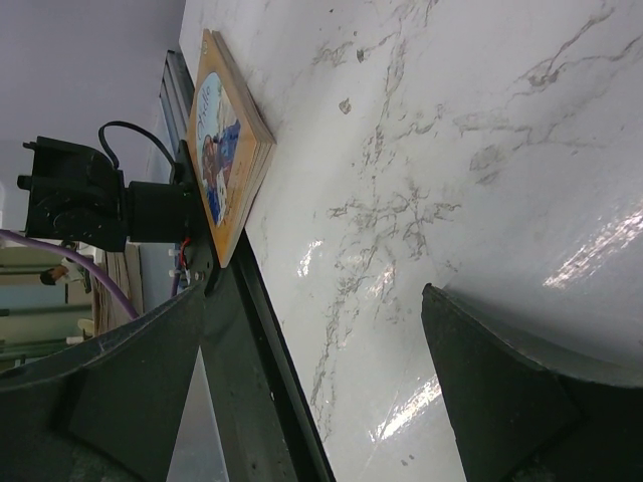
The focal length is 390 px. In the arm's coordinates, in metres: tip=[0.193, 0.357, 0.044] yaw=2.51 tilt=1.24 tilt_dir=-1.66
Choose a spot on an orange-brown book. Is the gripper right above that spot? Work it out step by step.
Orange-brown book: pixel (231, 143)
Spot straight below the gripper: (391, 292)
Offset right in the picture ≈ -0.171 m
Offset up in the picture ≈ 0.115 m
Picture right, in the arm's axes = (cos(yaw), sin(yaw)) = (cos(2.51), sin(2.51)) = (-0.807, 0.590)
Picture up, in the arm's axes = (-sin(yaw), cos(yaw)) = (-0.590, -0.807)
Move = offset right × picture right + offset up × picture up = -0.171 × (-0.807, 0.590) + 0.115 × (-0.590, -0.807) = (0.070, -0.194) m
Target = tip + move = (0.193, 0.357) + (0.070, -0.194) = (0.263, 0.163) m
Length of the move = √(0.070² + (-0.194)²) = 0.206 m
Lined up (within 0.02 m)? 0.206 ≥ 0.02, so no
